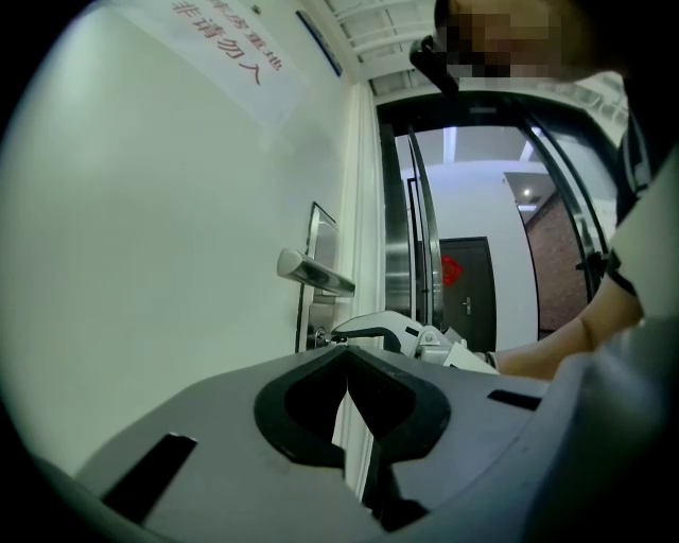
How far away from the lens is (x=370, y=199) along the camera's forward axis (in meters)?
0.365

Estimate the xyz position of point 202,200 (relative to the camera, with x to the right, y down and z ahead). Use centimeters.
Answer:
(-11.1, -5.6, 9.9)

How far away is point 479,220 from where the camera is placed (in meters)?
3.417

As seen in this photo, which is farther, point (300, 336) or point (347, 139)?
point (347, 139)

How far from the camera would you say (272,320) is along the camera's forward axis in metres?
0.162

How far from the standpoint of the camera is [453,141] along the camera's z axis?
318.4cm

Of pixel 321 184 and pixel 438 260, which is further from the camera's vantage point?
pixel 438 260

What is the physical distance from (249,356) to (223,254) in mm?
100

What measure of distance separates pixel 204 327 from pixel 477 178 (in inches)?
232.35

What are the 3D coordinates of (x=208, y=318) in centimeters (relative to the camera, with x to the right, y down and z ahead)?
(-10.6, 3.9, 10.4)

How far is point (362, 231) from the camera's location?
32.1cm

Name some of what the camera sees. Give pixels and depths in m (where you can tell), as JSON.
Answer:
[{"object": "red ornament", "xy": [454, 268], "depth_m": 3.618}, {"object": "brick-toned wall", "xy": [552, 264]}, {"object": "white wall", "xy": [482, 179]}, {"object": "dark door", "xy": [469, 308], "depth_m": 3.304}, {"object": "white door", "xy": [159, 264]}]

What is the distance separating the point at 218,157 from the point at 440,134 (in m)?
5.625

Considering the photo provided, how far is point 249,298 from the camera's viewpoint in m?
0.141

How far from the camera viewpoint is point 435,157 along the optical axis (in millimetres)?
3648

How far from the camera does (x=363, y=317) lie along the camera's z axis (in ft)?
0.611

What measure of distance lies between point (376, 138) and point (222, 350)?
2.249ft

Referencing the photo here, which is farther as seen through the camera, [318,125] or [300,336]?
[318,125]
